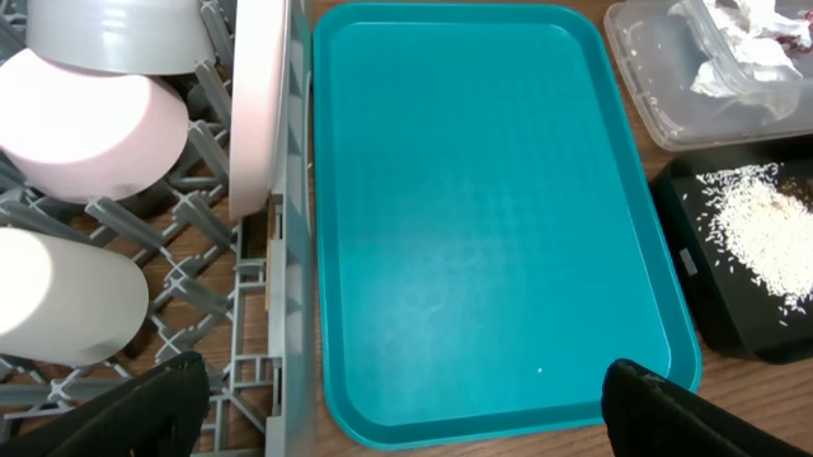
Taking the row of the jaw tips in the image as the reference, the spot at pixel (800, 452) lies below it.
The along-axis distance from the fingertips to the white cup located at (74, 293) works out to 11.1 cm.
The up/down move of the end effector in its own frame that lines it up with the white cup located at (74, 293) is 5.6 cm down.
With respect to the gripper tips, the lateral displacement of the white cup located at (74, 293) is 17.9 cm left.
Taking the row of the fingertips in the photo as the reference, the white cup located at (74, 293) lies above it.
